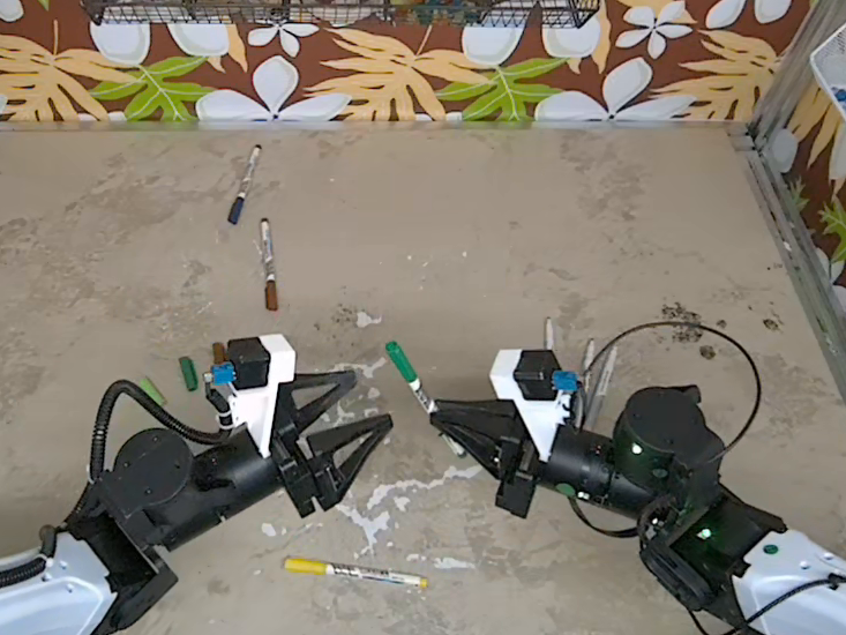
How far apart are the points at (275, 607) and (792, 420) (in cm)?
60.5
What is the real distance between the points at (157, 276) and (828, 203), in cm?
88.6
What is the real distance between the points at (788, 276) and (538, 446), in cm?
59.4
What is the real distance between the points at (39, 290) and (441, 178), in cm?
55.1
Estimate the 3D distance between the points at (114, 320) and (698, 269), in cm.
73.5
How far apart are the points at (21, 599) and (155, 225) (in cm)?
62.3
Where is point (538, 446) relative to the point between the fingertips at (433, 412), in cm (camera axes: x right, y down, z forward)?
7.4, 0.8, -7.8
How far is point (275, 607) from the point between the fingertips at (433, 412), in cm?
26.7
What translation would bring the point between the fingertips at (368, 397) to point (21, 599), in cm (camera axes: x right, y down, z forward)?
-23.3, 8.9, -18.4
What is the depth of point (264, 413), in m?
0.655
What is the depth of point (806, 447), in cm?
93.1
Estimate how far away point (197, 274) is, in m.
1.072
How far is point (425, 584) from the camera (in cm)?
83.2
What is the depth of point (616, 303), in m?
1.048
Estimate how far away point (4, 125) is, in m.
1.259
